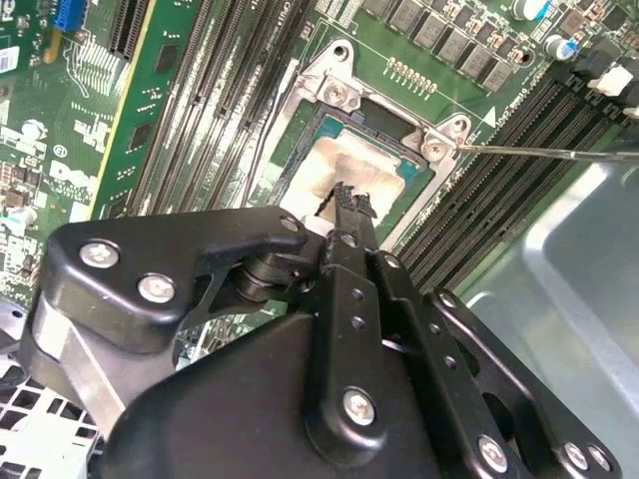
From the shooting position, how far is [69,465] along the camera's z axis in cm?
22.1

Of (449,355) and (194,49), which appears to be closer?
(449,355)

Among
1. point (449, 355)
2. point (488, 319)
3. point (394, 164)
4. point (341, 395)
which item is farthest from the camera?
point (488, 319)

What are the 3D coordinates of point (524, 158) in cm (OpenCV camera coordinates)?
(8.6, -3.3, 16.4)

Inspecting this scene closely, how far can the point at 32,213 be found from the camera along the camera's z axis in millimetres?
178

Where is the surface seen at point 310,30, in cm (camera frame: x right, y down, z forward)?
(-0.3, -7.3, 13.9)

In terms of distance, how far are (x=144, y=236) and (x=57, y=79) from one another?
0.108 m

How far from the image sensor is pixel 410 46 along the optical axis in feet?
0.467

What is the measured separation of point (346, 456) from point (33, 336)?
60 mm

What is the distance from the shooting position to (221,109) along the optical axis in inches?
6.00

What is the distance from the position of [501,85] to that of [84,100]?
161 mm

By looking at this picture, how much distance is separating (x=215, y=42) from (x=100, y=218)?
3.03 inches

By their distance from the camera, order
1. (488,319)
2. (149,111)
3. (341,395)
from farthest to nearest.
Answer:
(488,319) → (149,111) → (341,395)

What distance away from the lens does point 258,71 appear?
14.5cm

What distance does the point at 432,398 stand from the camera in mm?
76

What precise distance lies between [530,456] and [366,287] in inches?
1.98

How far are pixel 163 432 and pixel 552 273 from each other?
0.565ft

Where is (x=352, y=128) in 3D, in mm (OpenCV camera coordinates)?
(14, -43, 156)

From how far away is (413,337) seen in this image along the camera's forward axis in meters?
0.090

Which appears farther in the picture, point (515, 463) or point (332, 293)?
point (332, 293)

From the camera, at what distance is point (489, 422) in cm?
7.3

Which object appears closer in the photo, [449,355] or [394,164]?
[449,355]

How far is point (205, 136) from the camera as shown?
0.519ft
